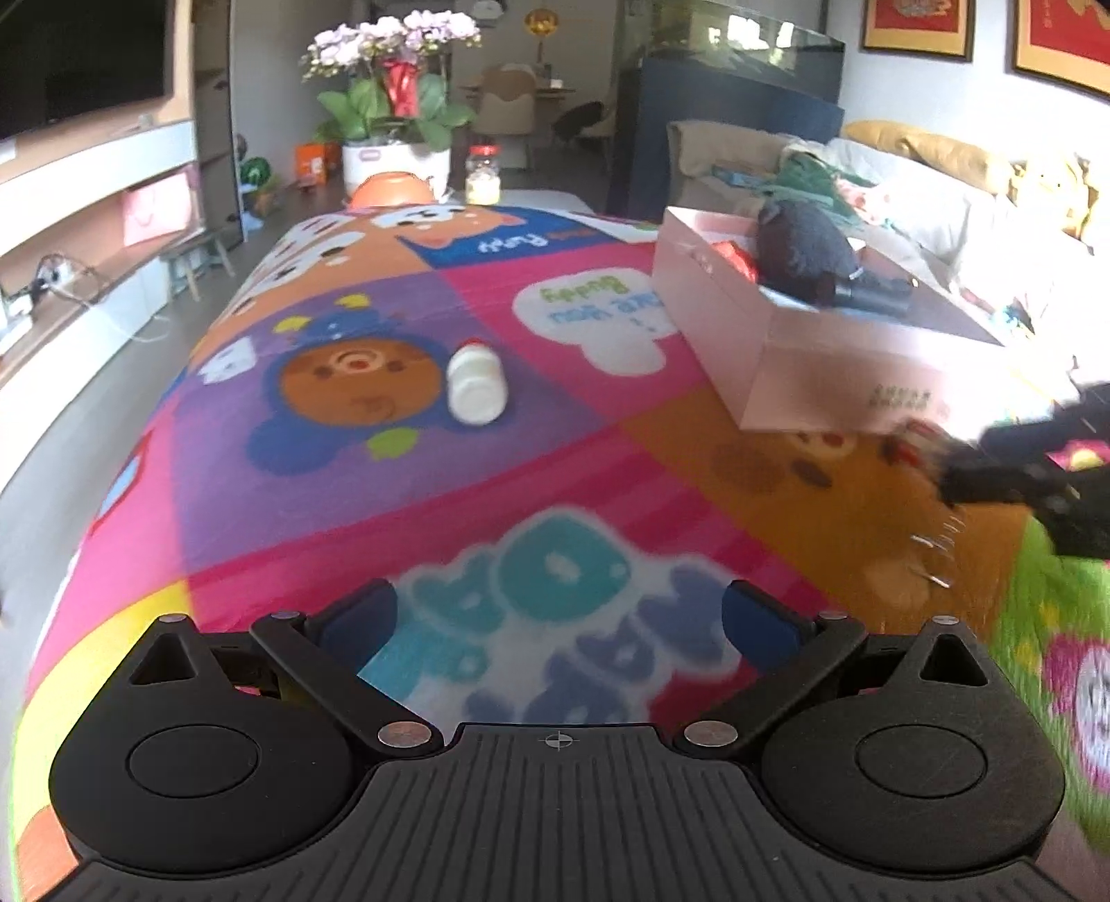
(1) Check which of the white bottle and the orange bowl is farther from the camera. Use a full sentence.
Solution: For the white bottle versus the orange bowl, the deeper object is the orange bowl.
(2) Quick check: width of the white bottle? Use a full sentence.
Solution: Width-wise, the white bottle comes in at 2.8 centimeters.
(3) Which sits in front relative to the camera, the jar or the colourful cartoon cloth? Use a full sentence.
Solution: Comparing how far the jar and the colourful cartoon cloth are from the camera, the nearer is the colourful cartoon cloth.
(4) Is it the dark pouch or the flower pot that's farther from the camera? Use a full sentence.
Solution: Comparing the dark pouch with the flower pot, the object at greater depth is the flower pot.
